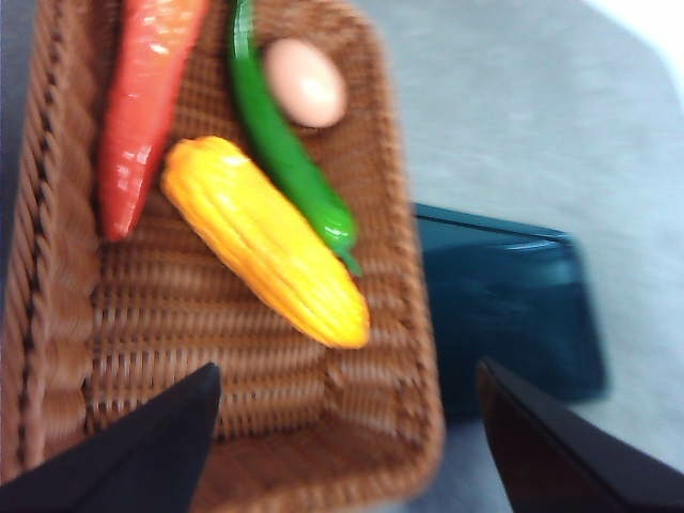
Prompt: How far do the fingertips need to slide left or right to match up with the green pod seen at <279, 150>? Tell me briefly.
Response: 4.4cm left, approximately.

Prompt: To point the jaws dead-on at the basket seen at <324, 428>, how much should they move horizontally and vertically in the end effector's frame? Answer in a sentence.
Response: Adjust 1.6cm left and 11.8cm down.

Prompt: Could you work out how far sideways the hand must move to line up with the corn seen at <254, 230>? Tell me briefly.
Response: For the corn seen at <254, 230>: 4.9cm left.

Prompt: Does the TCP fall short of the green pod seen at <279, 150> after 39cm along its heading? Reply YES or NO.
Response: NO

Prompt: how far do I still have to push forward to be even with the basket seen at <324, 428>
Tell me briefly.
Response: Estimated 12.1cm.

Prompt: Project the fingertip-to-corn seen at <254, 230> vector onto the approach axis: how long is it? Tell me briefly.
Response: Close to 13.0cm.

